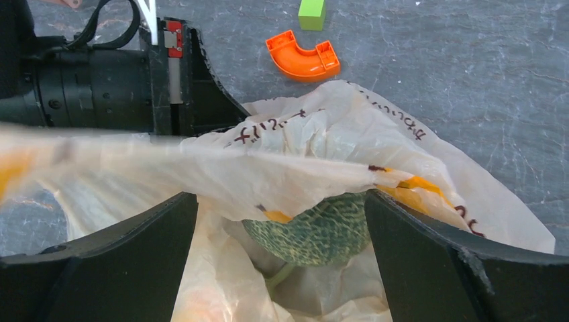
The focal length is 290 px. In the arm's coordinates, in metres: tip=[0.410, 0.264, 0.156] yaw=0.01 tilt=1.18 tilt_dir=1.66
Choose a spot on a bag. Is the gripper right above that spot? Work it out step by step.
Bag: at (327, 143)
Spot straight below the gripper: (280, 195)
Gap right in the image ≈ 0.025 m
Gap up in the image ≈ 0.022 m
Image right, in the arm's axes = (cos(yaw), sin(yaw)) = (cos(0.01), sin(0.01)) = (1.000, 0.010)
Image up, in the arm's axes = (-sin(yaw), cos(yaw)) = (-0.010, 1.000)
Move = gap right × image right + gap up × image up = 0.025 × (1.000, 0.010) + 0.022 × (-0.010, 1.000) = (0.025, 0.022) m
Goal = tip + move = (0.410, 0.264) + (0.025, 0.022) = (0.435, 0.286) m
Distance to move = √(0.025² + 0.022²) = 0.033 m
Lined up (within 0.02 m)? 0.033 ≥ 0.02, so no
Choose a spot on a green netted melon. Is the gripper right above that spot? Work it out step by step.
Green netted melon: at (325, 236)
Spot straight below the gripper: (280, 195)
Gap right in the image ≈ 0.020 m
Gap up in the image ≈ -0.019 m
Image right, in the arm's axes = (cos(yaw), sin(yaw)) = (cos(0.01), sin(0.01)) = (1.000, 0.010)
Image up, in the arm's axes = (-sin(yaw), cos(yaw)) = (-0.010, 1.000)
Move = gap right × image right + gap up × image up = 0.020 × (1.000, 0.010) + (-0.019) × (-0.010, 1.000) = (0.020, -0.019) m
Goal = tip + move = (0.410, 0.264) + (0.020, -0.019) = (0.430, 0.245) m
Distance to move = √(0.020² + (-0.019)²) = 0.028 m
Lined up (within 0.02 m)? 0.028 ≥ 0.02, so no
